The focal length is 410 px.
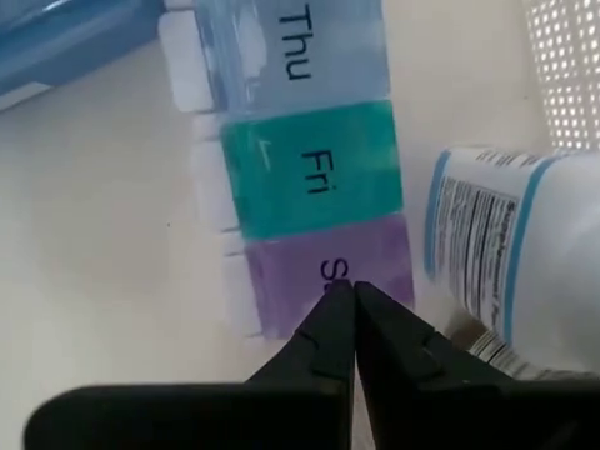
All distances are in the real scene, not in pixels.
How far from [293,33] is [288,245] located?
0.168 ft

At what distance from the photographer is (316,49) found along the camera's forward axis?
97mm

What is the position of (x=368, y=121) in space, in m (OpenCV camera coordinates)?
(0.017, -0.026, 0.102)

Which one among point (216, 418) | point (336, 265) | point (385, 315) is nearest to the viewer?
point (216, 418)

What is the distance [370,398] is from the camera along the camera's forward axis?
83mm

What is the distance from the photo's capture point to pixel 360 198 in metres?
0.105

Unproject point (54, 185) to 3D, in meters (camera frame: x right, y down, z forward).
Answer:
(-0.065, -0.010, 0.111)

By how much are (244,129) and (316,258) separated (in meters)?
0.037

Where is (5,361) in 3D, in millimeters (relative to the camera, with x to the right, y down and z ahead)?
(-84, 39, 119)

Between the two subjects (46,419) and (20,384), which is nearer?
(46,419)

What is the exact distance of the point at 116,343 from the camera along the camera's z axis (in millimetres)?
124

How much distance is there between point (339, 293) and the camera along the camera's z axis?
0.318 feet

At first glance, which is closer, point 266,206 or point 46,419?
point 46,419

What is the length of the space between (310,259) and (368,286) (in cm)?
1.7

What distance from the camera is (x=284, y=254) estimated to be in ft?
0.348

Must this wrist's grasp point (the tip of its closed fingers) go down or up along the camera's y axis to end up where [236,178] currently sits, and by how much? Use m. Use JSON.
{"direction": "up", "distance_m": 0.031}

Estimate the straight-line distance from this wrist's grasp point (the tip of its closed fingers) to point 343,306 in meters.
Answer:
0.022

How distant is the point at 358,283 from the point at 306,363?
4.4 cm

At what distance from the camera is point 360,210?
10.6 cm

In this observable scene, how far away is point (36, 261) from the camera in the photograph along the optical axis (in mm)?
115

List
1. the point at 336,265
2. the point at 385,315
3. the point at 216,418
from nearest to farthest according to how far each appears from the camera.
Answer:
the point at 216,418, the point at 385,315, the point at 336,265

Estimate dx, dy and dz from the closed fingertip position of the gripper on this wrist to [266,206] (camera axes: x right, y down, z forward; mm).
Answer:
(-24, -24, -5)

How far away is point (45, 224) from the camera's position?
4.45 inches

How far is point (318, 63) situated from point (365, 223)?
0.136 ft

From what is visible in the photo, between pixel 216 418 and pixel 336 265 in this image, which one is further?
pixel 336 265
